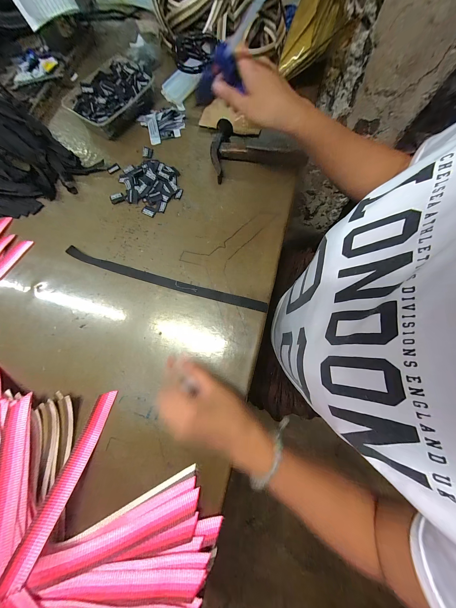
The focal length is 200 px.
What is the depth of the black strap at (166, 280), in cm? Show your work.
Edges: (65, 251), (267, 311)
Actual size ≈ 35.8 cm
Apparent size = √((267 − 65)² + (311 − 251)²) = 211 px
Depth = focal length × actual size / apparent size = 200 × 35.8 / 211 = 33.9 cm
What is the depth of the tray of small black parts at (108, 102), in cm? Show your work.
Edges: (81, 120), (144, 67)
Actual size ≈ 16.9 cm
Apparent size = √((144 − 81)² + (120 − 67)²) = 82 px
Depth = focal length × actual size / apparent size = 200 × 16.9 / 82 = 41.2 cm
